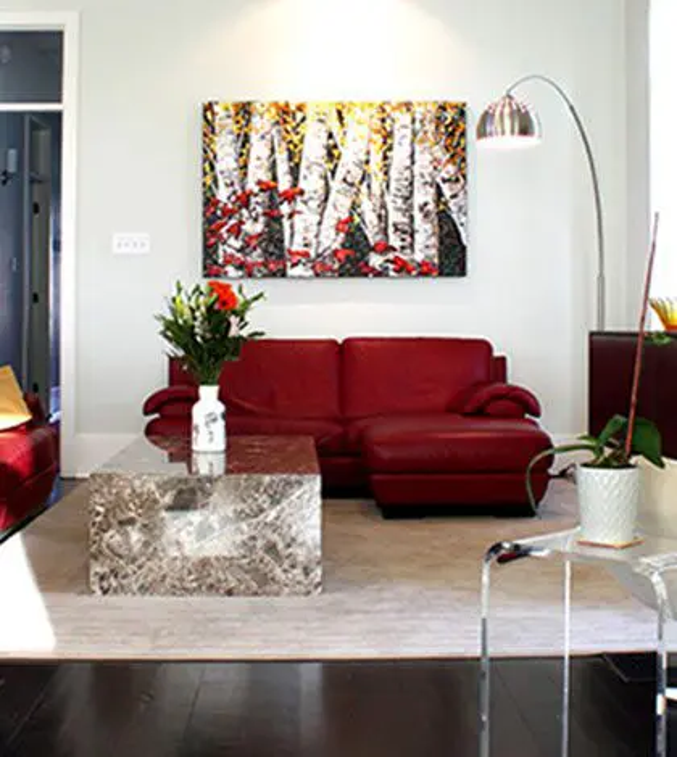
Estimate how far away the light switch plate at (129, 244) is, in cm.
594.5
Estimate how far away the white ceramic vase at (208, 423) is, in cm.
365.4
